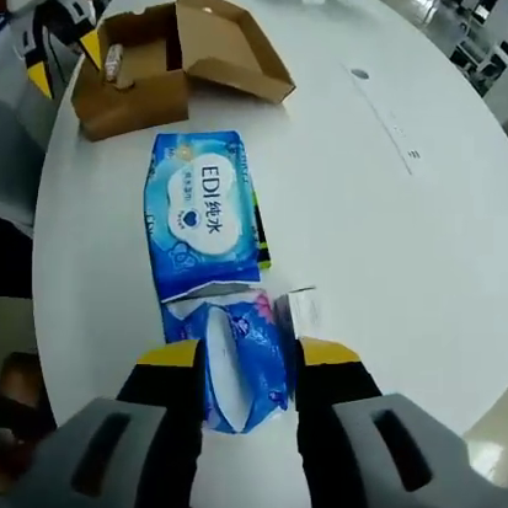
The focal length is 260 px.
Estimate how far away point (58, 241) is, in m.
0.27
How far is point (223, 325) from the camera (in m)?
0.20
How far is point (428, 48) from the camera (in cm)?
58.7
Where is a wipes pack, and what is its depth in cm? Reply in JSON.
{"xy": [199, 209], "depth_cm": 26.0}
